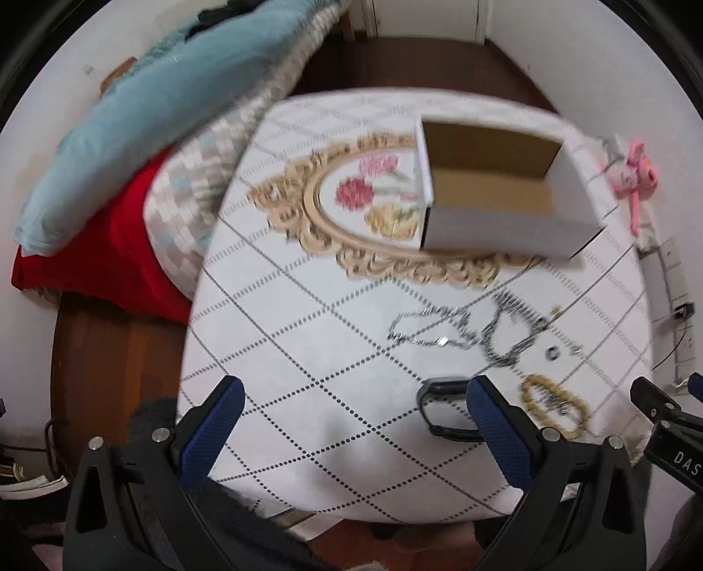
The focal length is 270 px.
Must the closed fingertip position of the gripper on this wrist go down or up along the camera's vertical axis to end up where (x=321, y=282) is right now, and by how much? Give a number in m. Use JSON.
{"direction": "up", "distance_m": 0.050}

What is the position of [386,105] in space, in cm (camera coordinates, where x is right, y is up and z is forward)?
(4.9, 29.5, 33.3)

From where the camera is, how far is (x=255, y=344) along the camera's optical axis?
0.24 meters

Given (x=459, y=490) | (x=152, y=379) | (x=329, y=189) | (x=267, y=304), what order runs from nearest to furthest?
(x=459, y=490) → (x=267, y=304) → (x=329, y=189) → (x=152, y=379)

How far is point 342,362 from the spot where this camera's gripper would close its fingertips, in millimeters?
102

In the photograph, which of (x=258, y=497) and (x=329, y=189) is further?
(x=329, y=189)

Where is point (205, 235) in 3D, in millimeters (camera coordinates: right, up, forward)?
(-209, 88, 330)

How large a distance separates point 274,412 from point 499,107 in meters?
0.53

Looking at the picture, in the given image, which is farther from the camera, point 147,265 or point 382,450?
point 147,265

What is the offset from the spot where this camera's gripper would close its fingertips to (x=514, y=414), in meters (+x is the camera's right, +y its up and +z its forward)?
(0.057, -0.006, -0.053)

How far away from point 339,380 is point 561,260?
0.866ft

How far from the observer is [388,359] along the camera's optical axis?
0.23 metres

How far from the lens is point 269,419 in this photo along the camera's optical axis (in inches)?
8.69

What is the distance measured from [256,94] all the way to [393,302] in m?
0.50

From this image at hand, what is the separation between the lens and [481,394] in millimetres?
97

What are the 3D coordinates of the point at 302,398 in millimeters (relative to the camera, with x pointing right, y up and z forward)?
(-46, -88, 224)

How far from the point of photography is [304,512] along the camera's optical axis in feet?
0.67

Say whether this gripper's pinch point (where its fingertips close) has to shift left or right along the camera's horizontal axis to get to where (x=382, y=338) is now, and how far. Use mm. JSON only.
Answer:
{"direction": "right", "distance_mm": 25}

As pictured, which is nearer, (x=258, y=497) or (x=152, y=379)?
(x=258, y=497)

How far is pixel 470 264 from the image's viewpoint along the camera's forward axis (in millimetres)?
242

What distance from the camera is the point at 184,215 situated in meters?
0.31

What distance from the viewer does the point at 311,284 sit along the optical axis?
256 mm

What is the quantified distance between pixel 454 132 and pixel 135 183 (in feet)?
1.44

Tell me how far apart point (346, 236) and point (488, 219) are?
138 mm

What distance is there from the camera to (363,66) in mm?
1137

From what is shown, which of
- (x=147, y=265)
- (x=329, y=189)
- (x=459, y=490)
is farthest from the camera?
(x=147, y=265)

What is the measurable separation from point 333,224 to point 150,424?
1.040 ft
